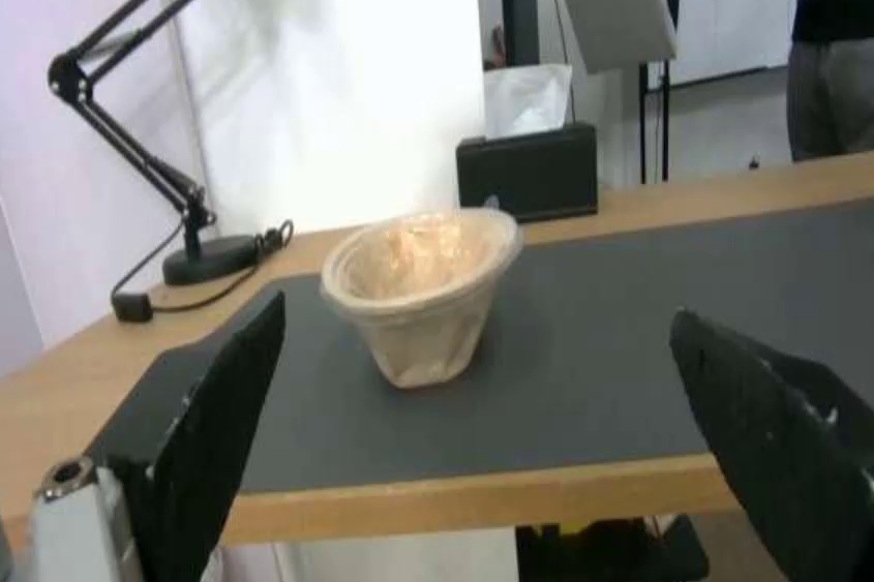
Before I go further, how long is the black tissue box, in centimetres? Roughly is fine. Just the number.
19

Kindly provide the distance between the tan shallow pulp bowl at pixel (413,328) and the black tissue box at pixel (537,176). [centimetres] Roughly is fine. Just the number.
45

Tell me the distance from the viewpoint to the black tissue box. [centimetres] Roughly is fine. Just the number.
71

